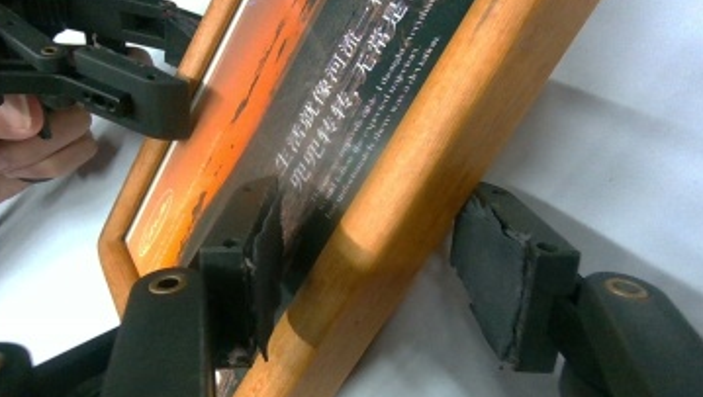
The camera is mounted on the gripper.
- What's nearer the camera in this picture, the spot at (x=8, y=75) or the spot at (x=347, y=28)?
- The spot at (x=347, y=28)
- Say the depth of the spot at (x=531, y=218). Measure in mm.
- Approx. 79 mm
- Need to know if the spot at (x=578, y=392) is further from the camera than the spot at (x=300, y=233).
- No
- Along the viewing direction, how far away is the spot at (x=73, y=276) in mm?
- Approx. 212 mm
- How far is the spot at (x=347, y=28) located from the spot at (x=8, y=75) in mm?
- Approx. 119 mm
- What's the depth to the spot at (x=635, y=108) in mm?
- Approx. 115 mm
